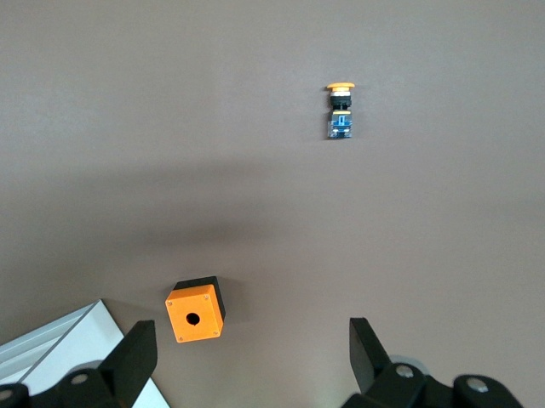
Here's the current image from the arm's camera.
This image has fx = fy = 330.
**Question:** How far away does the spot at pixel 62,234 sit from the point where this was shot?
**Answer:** 0.550 metres.

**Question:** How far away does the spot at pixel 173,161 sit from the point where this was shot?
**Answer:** 0.518 metres.

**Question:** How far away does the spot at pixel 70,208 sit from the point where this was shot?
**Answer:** 0.539 metres.

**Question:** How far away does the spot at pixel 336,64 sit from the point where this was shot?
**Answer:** 0.480 metres.

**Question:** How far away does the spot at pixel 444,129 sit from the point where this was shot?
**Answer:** 0.499 metres.

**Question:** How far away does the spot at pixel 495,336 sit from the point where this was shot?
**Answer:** 0.583 metres.

